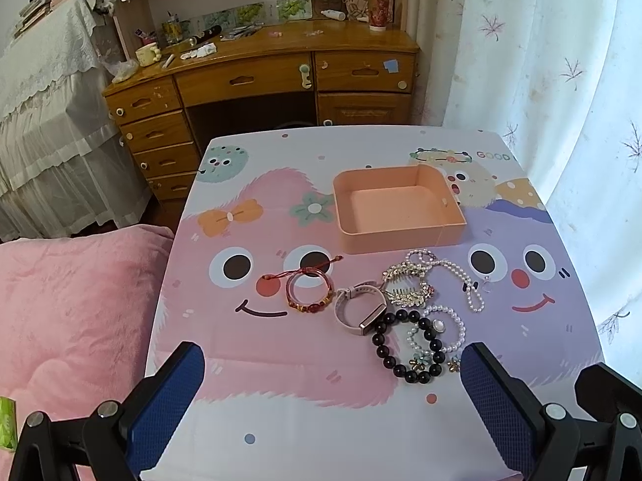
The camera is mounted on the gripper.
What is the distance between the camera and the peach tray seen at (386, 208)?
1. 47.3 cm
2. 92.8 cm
1

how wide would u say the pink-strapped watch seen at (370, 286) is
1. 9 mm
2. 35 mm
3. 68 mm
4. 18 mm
3

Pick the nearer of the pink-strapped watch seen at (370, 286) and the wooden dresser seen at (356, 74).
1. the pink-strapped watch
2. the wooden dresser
1

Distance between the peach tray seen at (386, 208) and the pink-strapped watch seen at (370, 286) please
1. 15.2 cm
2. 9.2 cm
1

